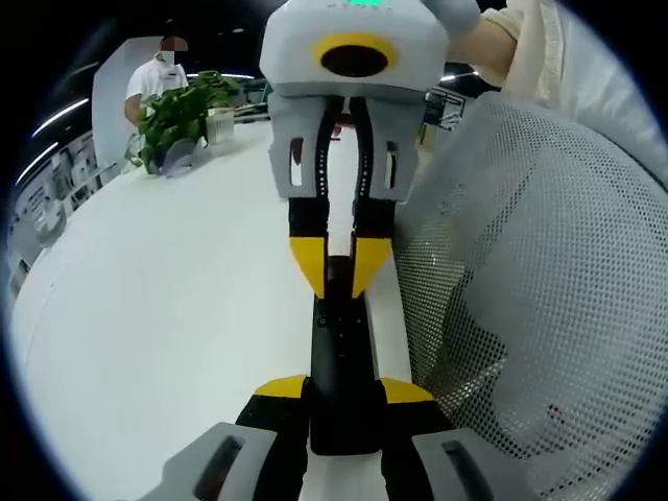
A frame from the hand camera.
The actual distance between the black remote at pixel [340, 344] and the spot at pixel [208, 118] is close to 62.6 centimeters.
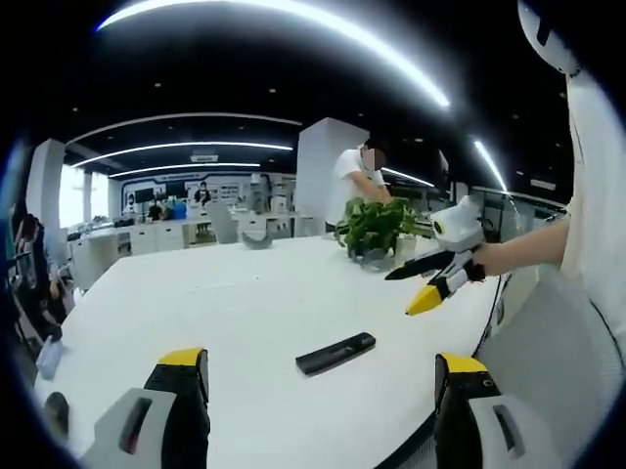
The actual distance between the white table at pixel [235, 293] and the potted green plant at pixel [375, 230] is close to 59.0 centimeters.
